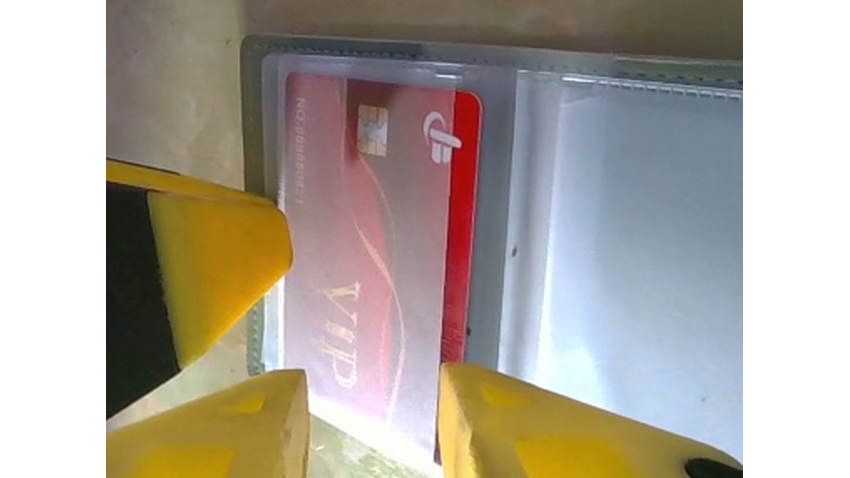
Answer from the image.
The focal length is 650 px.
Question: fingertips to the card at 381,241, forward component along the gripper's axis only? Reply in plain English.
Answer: Around 5.7 cm to go.

